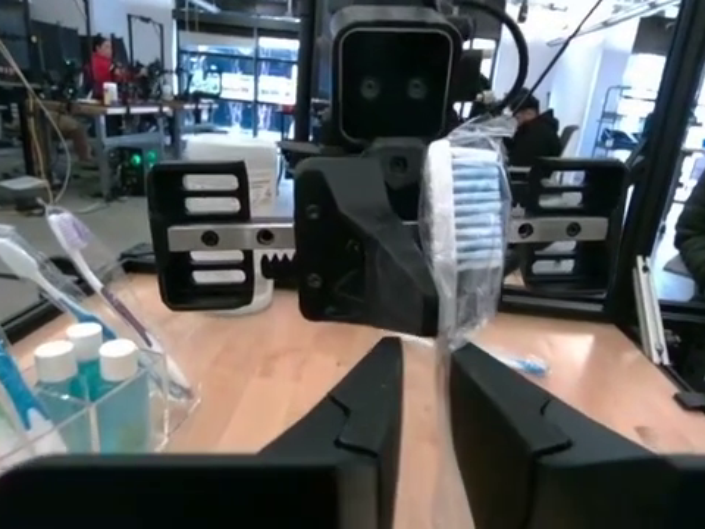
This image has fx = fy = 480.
Operator: In this wrist-cam shot, is the small teal-filled bottle near (122, 403) on the left or the right side of the fingers? Reply in plain English.
Robot: Confirmed: left.
Operator: The small teal-filled bottle near (122, 403): how far in front of the fingers, along the direction the hand points? Roughly is fine. Reply in plain English.
Robot: Approx. 17 cm.
Operator: gripper-frame offset to the white cap near (118, 351)? Roughly is fine. Reply in plain English.
Robot: Move the gripper 18 cm left, 11 cm down and 18 cm forward.
Operator: Find the gripper-frame vertical offset from the pointing axis to the small teal-filled bottle near (122, 403). Roughly is fine. Reply in plain English.
Robot: Just 14 cm down.
